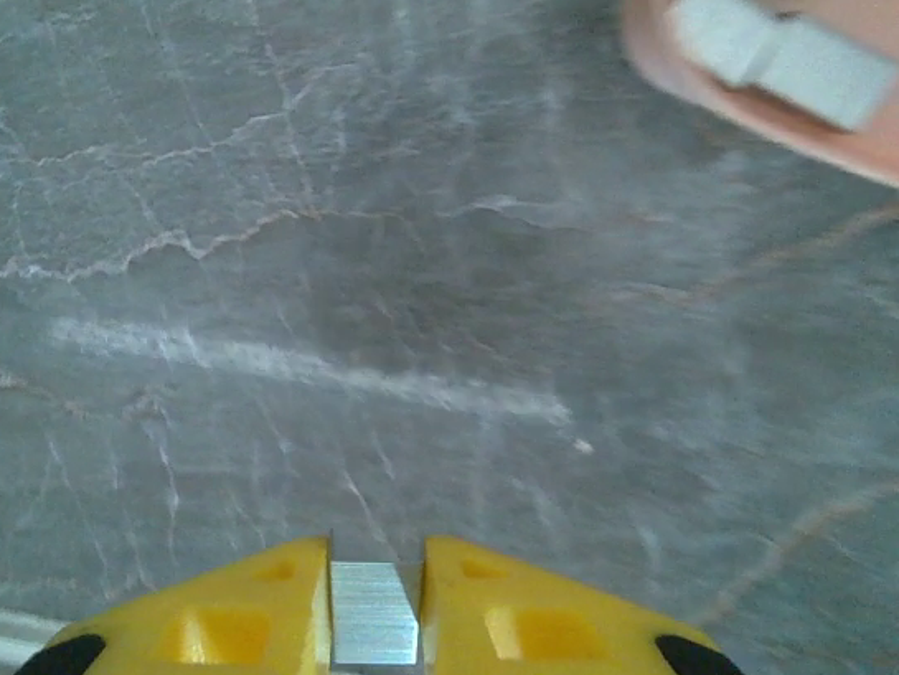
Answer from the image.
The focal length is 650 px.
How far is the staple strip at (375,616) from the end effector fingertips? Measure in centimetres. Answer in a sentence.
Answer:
Measured at the fingertips, my distance to the staple strip at (375,616) is 0.7 cm.
